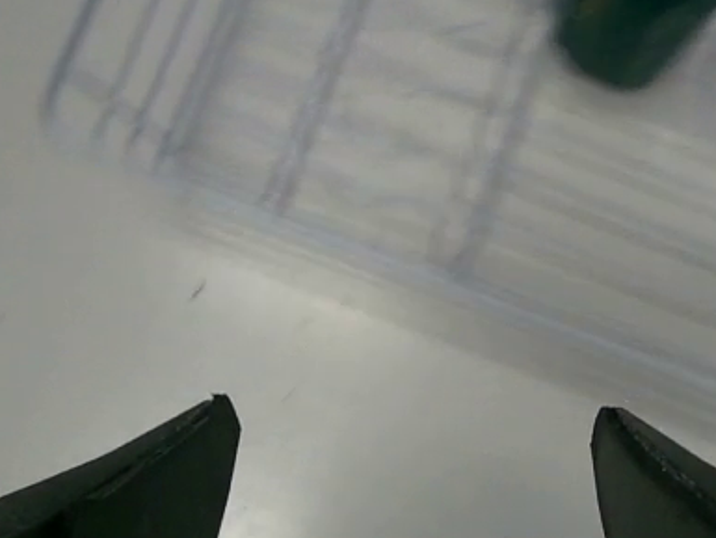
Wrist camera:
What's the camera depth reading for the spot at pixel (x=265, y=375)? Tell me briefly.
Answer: Close to 16.6 in.
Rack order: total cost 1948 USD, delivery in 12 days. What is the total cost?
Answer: 1948 USD
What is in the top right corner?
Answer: It is part of a dark green object with a rounded end.
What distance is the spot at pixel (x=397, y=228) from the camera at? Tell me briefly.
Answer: Around 16.9 in.
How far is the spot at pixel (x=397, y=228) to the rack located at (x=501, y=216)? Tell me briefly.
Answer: Straight line: 2.4 in.
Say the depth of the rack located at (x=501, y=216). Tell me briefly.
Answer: Close to 16.8 in.
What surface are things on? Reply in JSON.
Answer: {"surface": "smooth, whitish, with a few small dark marks"}
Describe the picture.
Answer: A blurry view looking down past two dark gripper fingers at a pale wire rack on a whitish surface, with part of a dark green object at the top right.
